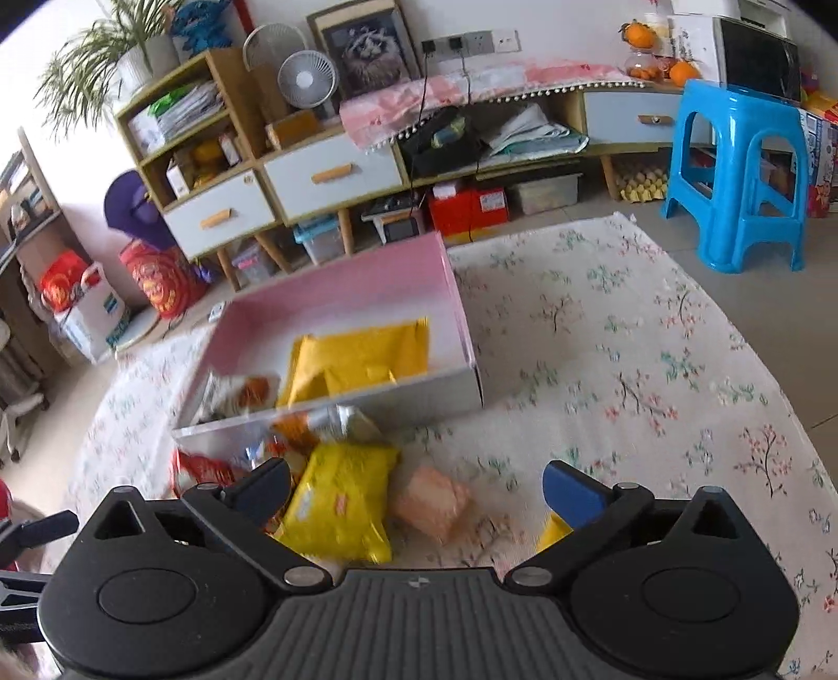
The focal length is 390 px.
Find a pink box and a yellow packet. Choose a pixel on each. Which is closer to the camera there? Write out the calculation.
Pink box: pixel (397, 282), depth ≈ 41.1 cm
Yellow packet: pixel (330, 364), depth ≈ 28.4 cm
Compare the depths: 28.4 < 41.1
Closer: yellow packet
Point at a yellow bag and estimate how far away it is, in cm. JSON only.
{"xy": [333, 518], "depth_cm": 19.9}
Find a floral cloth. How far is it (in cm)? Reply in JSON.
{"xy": [612, 366], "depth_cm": 27.0}
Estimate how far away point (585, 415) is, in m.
0.25
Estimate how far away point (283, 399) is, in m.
0.30
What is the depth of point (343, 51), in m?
0.90
